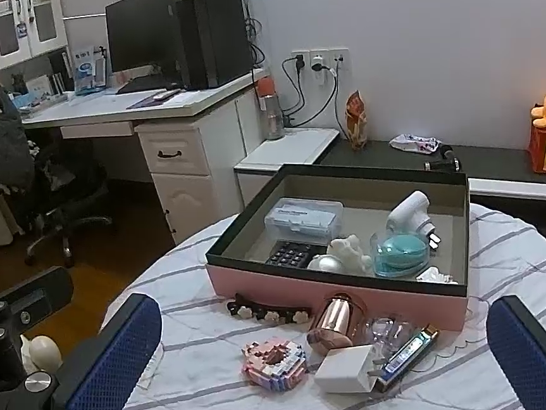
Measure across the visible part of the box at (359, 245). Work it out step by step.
True span ~ 30.4 cm
Endpoints: (220, 237), (467, 252)
Span in pixels = sqrt((467 - 220)**2 + (252 - 237)**2) = 247 px
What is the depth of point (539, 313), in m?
0.35
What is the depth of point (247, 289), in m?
0.42
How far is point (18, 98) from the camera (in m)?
1.82
